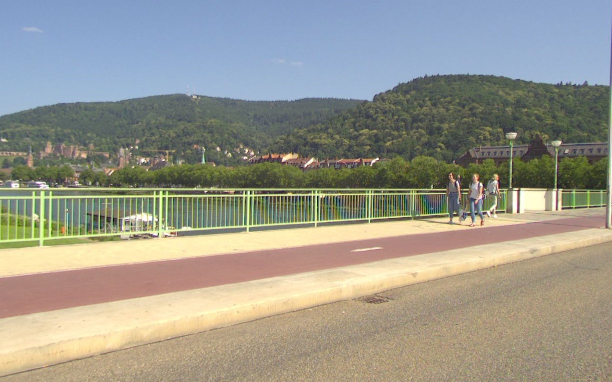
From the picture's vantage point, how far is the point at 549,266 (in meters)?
9.75

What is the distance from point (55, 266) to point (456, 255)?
6931 millimetres

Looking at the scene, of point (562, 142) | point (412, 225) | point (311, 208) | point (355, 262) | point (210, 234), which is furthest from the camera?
point (562, 142)

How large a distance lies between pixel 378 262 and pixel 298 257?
4.40 ft

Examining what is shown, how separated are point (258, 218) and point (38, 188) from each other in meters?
5.30

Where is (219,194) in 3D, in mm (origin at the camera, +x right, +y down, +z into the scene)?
(-2070, 88, 11575)

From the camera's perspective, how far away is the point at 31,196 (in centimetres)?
856

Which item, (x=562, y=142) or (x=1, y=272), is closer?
(x=1, y=272)

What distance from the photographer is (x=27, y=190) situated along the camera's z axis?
851 centimetres

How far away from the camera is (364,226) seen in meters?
14.3

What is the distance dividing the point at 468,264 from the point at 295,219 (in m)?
5.27

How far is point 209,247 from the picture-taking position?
9265mm

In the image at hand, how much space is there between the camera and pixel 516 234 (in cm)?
1390

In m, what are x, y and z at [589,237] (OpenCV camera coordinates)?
(7.42, 1.18, 13.77)

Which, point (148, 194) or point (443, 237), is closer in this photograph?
point (148, 194)

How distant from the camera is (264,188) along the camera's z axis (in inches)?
492

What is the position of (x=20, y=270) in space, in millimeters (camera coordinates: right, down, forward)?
(-3953, 1067, 6553)

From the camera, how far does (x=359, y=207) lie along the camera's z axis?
15354 millimetres

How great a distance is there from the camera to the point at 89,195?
30.6ft

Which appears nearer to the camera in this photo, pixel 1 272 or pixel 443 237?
pixel 1 272

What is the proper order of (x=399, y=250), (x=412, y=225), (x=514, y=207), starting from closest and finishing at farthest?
(x=399, y=250)
(x=412, y=225)
(x=514, y=207)

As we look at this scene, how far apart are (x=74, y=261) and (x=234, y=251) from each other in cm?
279

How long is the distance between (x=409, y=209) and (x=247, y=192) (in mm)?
7189
